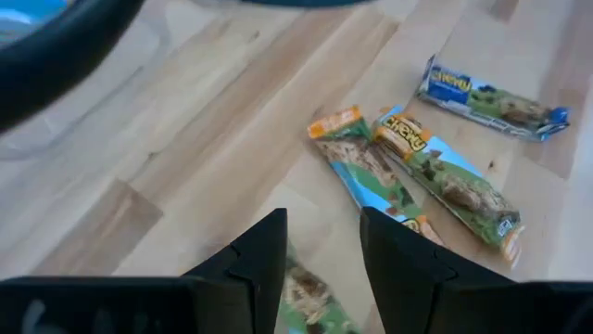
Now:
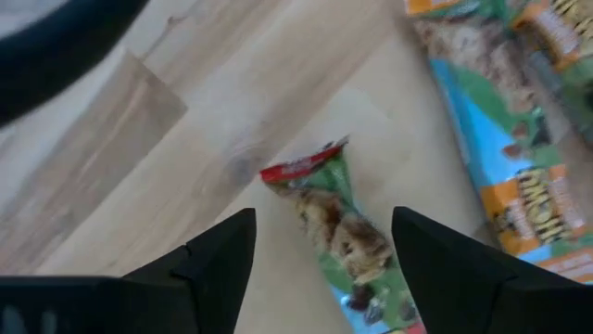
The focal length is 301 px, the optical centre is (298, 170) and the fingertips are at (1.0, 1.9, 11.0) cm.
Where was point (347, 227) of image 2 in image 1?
[295, 276]
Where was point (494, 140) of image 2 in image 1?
[379, 205]
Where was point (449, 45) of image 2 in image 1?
[338, 152]
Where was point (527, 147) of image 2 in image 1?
[400, 207]
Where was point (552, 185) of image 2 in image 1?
[422, 228]
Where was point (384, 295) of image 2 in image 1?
[332, 329]
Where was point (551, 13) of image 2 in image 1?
[391, 130]
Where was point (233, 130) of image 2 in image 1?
[200, 227]
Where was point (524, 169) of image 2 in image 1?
[402, 221]
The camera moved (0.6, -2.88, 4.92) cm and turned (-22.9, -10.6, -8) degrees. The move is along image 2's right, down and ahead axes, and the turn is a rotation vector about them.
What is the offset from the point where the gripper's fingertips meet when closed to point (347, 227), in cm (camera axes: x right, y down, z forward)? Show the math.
Same point in image 1: (295, 276)
Lens distortion: small
Without the rotation = (295, 276) rotated by (22.9, 10.6, 8) degrees = (344, 155)
Shift in y = 155 - 227 = -72 px
Pixels from centre = 155 - 170 = -15 px
Depth = (focal length · move down - pixels from centre · move ahead) / shift = (301 · (-2.88) - (-15) · 4.92) / (-72) = (-866.88 - (-73.8)) / (-72) = -793.08 / (-72) = 11.0 cm
Right of the camera = (x - centre x) · depth / focal length = (347 - 298) · 11.0 / 301 = 1.8 cm
Down from the camera = (y - centre y) · depth / focal length = (227 - 170) · 11.0 / 301 = 2.1 cm
From the fingertips = (right, down, depth) - fingertips = (1.8, 2.1, 11.0) - (1.0, 1.9, 11.0) = (0.8, 0.2, 0.0) cm
If I closed now, would that point be between the fingertips? yes
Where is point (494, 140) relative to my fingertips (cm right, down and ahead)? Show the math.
Same point in image 1: (379, 205)
Lens distortion: small
Without the rotation = (379, 205) rotated by (22.9, 10.6, 8) degrees = (449, 97)
Shift in x = 449 - 494 = -45 px
Pixels from centre = 449 - 298 = 151 px
Depth = (focal length · move right - pixels from centre · move ahead) / shift = (301 · 0.6 - 151 · 4.92) / (-45) = (180.6 - 742.92) / (-45) = -562.32 / (-45) = 12.5 cm
Right of the camera = (x - centre x) · depth / focal length = (494 - 298) · 12.5 / 301 = 8.1 cm
Down from the camera = (y - centre y) · depth / focal length = (140 - 170) · 12.5 / 301 = -1.2 cm
From the fingertips = (right, down, depth) - fingertips = (8.1, -1.2, 12.5) - (1.0, 1.9, 11.0) = (7.1, -3.1, 1.5) cm
If I closed now, would that point be between the fingertips? no
